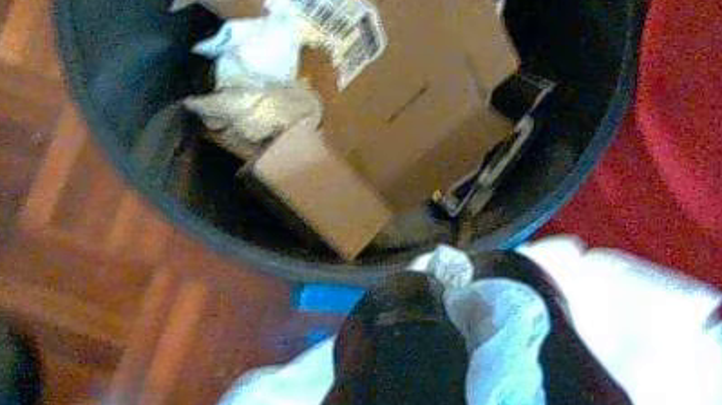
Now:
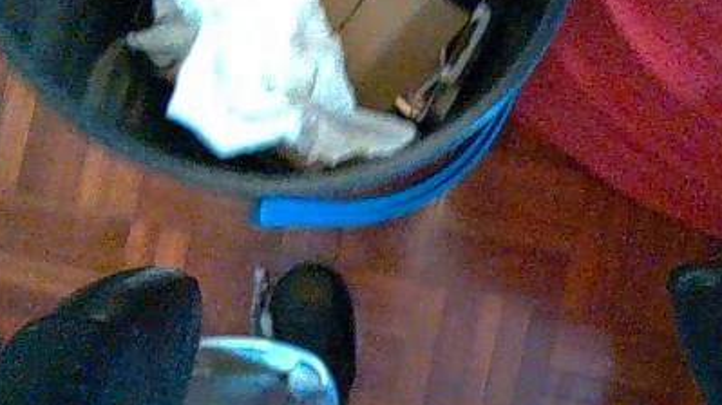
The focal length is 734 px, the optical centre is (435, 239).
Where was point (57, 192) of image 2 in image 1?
[88, 230]
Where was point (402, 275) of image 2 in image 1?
hidden
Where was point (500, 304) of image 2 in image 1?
hidden
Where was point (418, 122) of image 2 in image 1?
[452, 216]
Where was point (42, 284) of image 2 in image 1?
[63, 319]
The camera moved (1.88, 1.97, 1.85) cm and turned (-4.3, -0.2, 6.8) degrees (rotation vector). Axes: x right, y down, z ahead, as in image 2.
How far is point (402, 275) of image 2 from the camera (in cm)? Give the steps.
Match in image 1: hidden, so can't triangulate
Depth by eye ≈ 62.3 cm
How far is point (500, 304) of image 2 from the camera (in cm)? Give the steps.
Match in image 1: hidden, so can't triangulate
Depth by eye ≈ 62.4 cm
